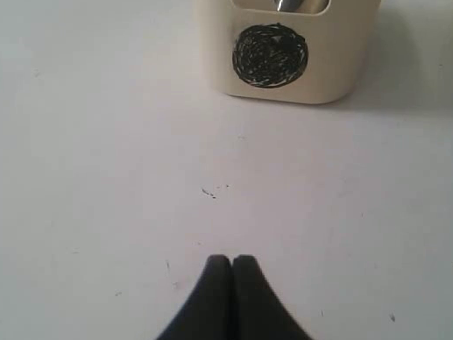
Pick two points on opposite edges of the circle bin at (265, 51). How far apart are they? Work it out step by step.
Actual span ~ 14.9 cm
Opposite edges: (201, 42), (367, 42)
Span in the image = 367 - 201 = 166 px
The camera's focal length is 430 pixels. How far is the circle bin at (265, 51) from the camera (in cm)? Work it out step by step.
Depth = focal length * actual span / span in the image = 430 * 14.9 / 166 = 38.6 cm
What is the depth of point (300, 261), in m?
0.286
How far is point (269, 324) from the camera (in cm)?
8.1
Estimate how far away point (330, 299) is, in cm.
26.6
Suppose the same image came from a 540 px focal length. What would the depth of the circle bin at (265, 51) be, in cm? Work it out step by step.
Depth = focal length * actual span / span in the image = 540 * 14.9 / 166 = 48.5 cm
